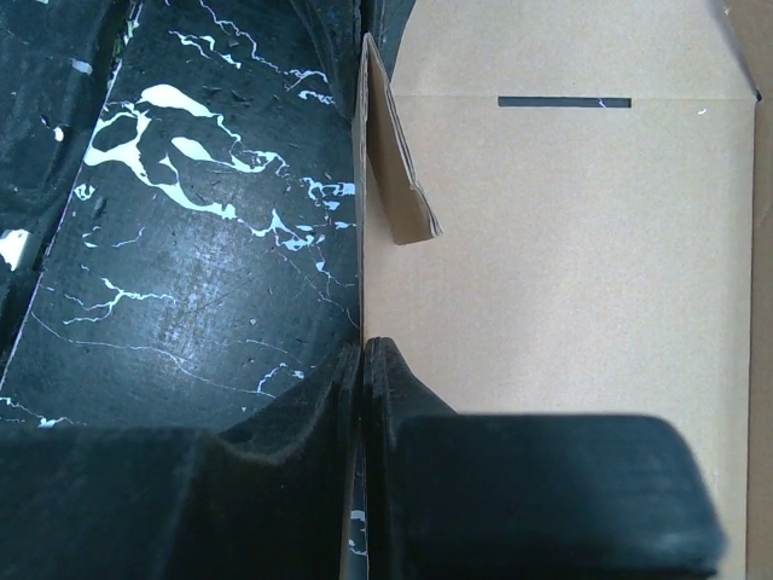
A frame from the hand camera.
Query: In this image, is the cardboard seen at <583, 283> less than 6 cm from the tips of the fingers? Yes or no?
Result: no
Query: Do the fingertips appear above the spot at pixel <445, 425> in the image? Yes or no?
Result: Yes.
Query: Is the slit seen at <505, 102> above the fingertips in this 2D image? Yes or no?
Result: Yes.
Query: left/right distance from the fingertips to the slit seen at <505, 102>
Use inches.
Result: Estimate: 2.3 in to the right.
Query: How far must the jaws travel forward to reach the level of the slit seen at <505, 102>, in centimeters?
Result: Approximately 10.0 cm.
